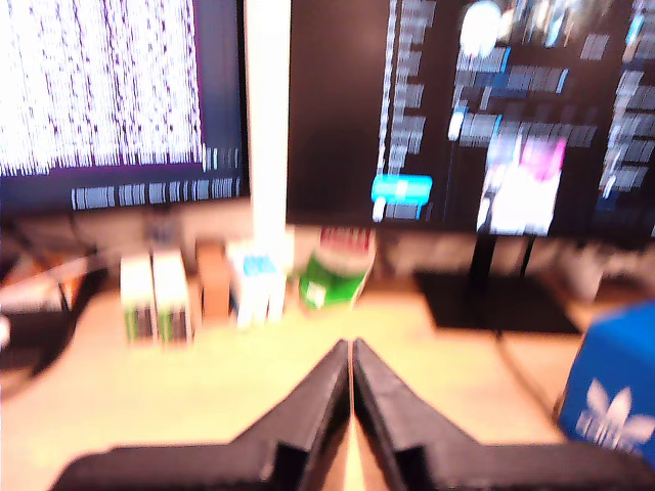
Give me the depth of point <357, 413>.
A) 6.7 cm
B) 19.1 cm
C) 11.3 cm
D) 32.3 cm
C
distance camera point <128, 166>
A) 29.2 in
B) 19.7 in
B
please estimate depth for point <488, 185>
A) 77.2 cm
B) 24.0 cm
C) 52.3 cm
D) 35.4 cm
C
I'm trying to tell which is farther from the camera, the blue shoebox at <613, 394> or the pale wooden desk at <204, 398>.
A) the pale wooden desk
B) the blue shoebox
A
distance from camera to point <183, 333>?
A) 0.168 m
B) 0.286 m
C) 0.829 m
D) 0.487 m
D
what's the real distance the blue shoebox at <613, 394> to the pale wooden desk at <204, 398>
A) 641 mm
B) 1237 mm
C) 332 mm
C
